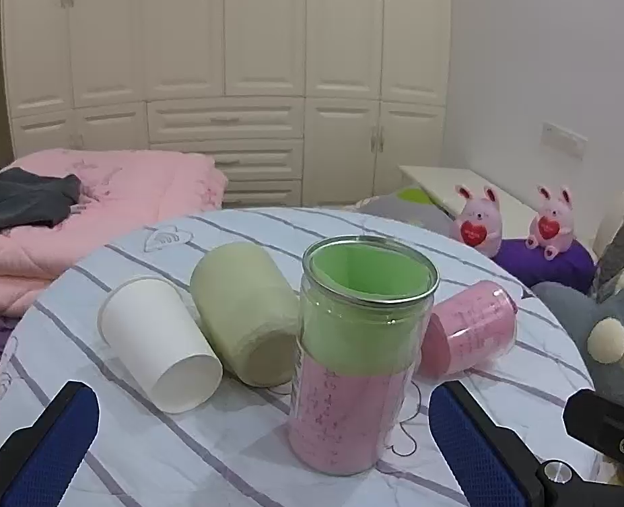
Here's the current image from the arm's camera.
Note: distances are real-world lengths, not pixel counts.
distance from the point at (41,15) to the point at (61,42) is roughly 0.2 m
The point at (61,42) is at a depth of 1.6 m.
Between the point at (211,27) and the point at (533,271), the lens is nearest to the point at (533,271).
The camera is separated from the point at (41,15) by 1.5 m.
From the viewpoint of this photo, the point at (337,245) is 0.2 m away.
